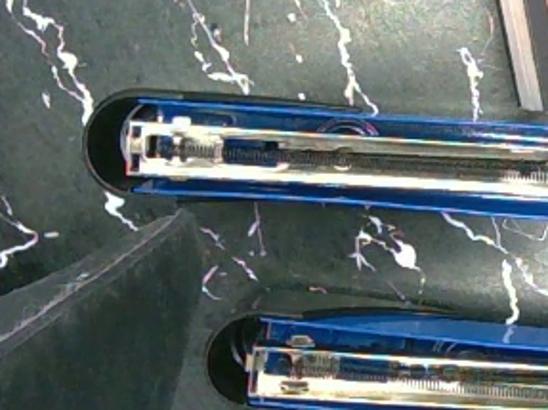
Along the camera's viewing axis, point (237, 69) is twenty-three centimetres out.
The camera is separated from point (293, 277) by twenty-four centimetres.
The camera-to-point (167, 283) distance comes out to fourteen centimetres.
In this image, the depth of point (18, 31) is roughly twenty-three centimetres.
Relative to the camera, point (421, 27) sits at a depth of twenty-two centimetres.
